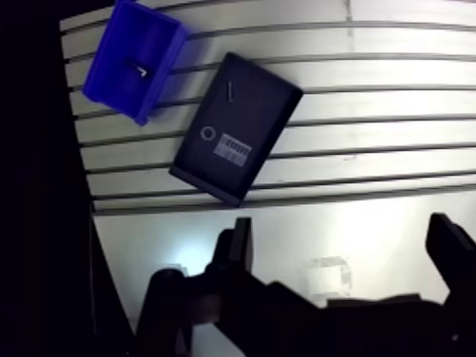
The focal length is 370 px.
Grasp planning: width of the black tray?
13cm
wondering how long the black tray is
21cm
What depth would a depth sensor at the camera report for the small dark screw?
53cm
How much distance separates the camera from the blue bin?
52cm
